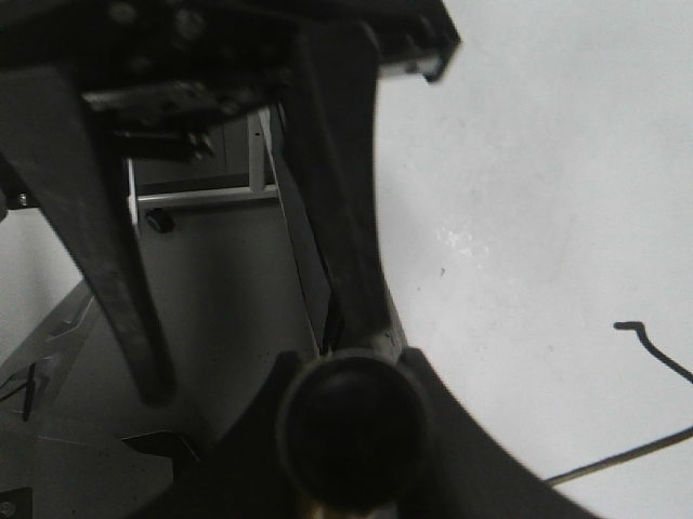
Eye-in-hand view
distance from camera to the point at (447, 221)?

Close to 317mm.

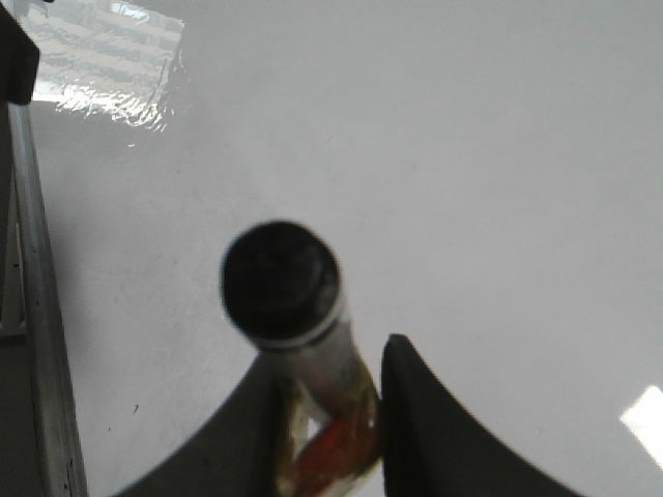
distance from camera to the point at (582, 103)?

Close to 312mm.

